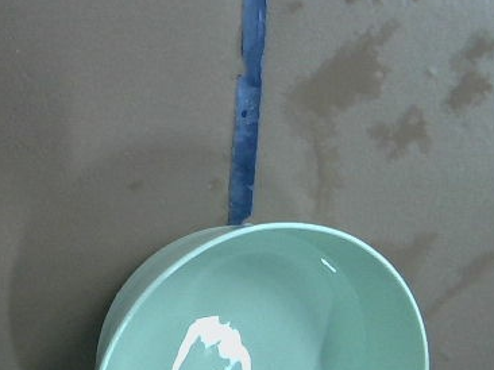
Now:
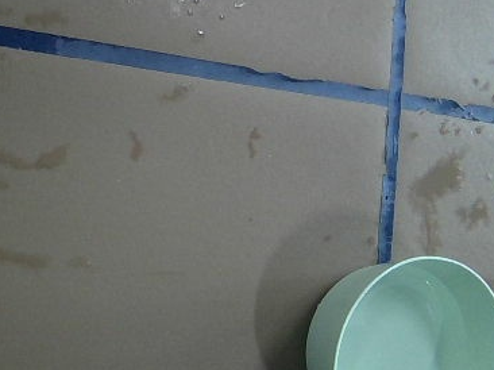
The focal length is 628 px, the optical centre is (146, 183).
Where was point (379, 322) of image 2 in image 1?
[224, 315]
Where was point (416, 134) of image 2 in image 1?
[300, 4]
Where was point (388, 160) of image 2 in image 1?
[246, 50]
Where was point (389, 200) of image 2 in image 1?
[249, 118]
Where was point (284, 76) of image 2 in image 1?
out of view
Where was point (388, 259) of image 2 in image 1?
[245, 214]
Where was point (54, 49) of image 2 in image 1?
out of view
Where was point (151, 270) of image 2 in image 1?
out of view
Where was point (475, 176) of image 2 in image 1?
[407, 71]
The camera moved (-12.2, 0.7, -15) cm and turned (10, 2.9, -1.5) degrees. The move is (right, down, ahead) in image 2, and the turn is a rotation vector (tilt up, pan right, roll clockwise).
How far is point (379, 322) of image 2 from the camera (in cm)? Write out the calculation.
Match in image 1: (224, 315)
Lens distortion: small
With the camera's turn undone = (224, 315) rotated by (-10, -2.9, 1.5) degrees = (190, 436)
Parallax in x = 190 - 379 = -189 px
Pixels from centre = 190 - 146 = 44 px
Depth = (focal length · move right - pixels from centre · move ahead) / parallax = (628 · (-12.2) - 44 · (-15)) / (-189) = (-7661.6 - (-660)) / (-189) = -7001.6 / (-189) = 37.0 cm
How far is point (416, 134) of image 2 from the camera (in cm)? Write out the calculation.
Match in image 1: (300, 4)
Lens distortion: small
With the camera's turn undone = (300, 4) rotated by (-10, -2.9, 1.5) degrees = (265, 123)
Parallax in x = 265 - 416 = -151 px
Pixels from centre = 265 - 146 = 119 px
Depth = (focal length · move right - pixels from centre · move ahead) / parallax = (628 · (-12.2) - 119 · (-15)) / (-151) = (-7661.6 - (-1785)) / (-151) = -5876.6 / (-151) = 38.9 cm
